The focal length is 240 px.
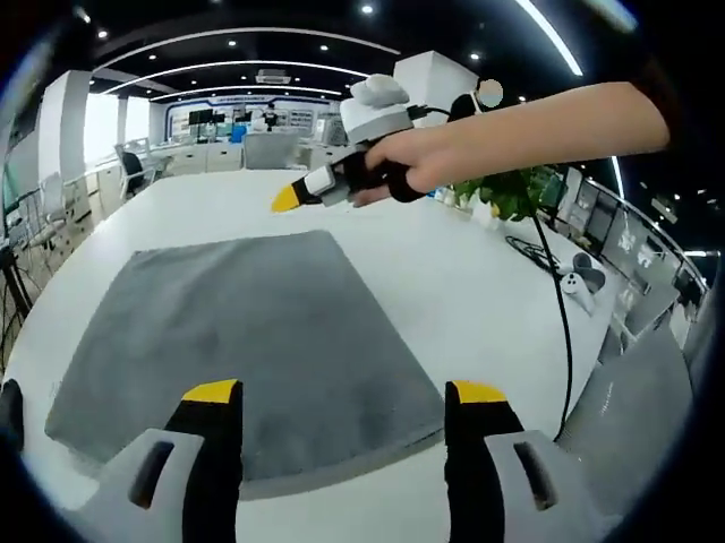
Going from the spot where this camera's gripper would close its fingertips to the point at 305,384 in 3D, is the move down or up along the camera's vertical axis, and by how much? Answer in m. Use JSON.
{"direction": "down", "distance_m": 0.042}

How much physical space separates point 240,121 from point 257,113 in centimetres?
48.6

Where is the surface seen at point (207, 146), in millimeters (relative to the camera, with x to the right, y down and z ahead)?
(-1625, -1429, 1997)

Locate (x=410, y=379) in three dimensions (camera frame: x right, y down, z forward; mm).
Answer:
(52, 98, 207)

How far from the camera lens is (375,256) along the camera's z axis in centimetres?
40.1

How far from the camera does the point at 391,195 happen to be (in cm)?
25.0

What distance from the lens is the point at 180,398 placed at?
5.55 inches

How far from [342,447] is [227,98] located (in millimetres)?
6907

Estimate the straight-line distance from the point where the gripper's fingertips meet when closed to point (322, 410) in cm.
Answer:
7.6

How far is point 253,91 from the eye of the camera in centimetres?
434.3

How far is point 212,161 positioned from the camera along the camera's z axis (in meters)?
2.019

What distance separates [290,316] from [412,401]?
0.501 ft

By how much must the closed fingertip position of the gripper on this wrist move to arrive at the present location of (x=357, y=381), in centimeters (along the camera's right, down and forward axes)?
(0.4, 4.3, 7.4)

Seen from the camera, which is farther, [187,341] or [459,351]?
[459,351]

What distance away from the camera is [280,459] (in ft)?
0.412

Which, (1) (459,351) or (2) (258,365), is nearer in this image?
(2) (258,365)

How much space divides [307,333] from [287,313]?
3.5 cm

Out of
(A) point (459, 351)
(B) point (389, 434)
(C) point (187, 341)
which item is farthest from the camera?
(A) point (459, 351)

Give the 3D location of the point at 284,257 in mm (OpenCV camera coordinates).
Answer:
(-105, -28, 349)

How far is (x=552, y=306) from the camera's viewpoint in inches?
14.69

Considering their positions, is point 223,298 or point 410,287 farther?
point 410,287

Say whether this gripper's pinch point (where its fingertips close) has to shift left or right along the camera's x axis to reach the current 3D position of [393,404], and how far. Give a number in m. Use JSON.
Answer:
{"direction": "right", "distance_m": 0.035}

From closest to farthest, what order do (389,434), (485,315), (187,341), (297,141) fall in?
1. (389,434)
2. (187,341)
3. (485,315)
4. (297,141)

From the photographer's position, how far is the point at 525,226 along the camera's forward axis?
3.190ft

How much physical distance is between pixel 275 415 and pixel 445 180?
0.236 m

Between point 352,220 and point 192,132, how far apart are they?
20.033ft

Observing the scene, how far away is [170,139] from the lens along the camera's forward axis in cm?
395.5
